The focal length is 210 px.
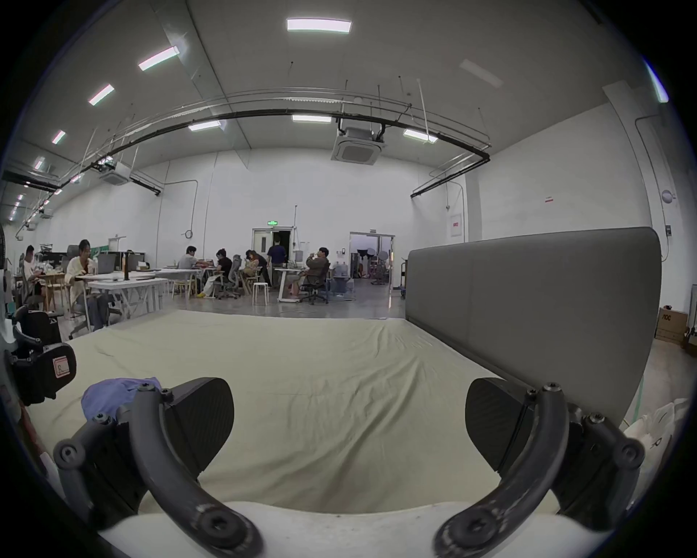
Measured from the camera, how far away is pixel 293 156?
670.0cm

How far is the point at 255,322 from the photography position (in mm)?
1225

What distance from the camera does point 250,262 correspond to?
220.14 inches

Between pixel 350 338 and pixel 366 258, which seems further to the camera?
pixel 366 258

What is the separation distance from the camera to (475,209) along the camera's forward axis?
6.636m

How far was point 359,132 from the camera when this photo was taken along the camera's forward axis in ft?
11.185

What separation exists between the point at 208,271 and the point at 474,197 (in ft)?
29.982

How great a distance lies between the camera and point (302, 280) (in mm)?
4557

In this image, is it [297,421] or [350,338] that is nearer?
[297,421]

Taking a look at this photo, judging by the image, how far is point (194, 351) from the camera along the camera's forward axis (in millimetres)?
681

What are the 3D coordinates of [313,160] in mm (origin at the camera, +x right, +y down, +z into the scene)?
(-1310, -4457, 6845)

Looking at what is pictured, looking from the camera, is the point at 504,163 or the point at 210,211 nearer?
the point at 504,163

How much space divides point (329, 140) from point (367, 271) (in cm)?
505.3

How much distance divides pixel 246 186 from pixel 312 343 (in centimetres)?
756.9

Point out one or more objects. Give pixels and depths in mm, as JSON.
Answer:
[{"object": "grey padded headboard", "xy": [528, 302], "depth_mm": 496}]

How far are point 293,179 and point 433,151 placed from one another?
5.323 m

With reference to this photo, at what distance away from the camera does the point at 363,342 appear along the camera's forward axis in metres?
1.007

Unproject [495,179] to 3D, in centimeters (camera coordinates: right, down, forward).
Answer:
(534.4, -361.0, 568.0)
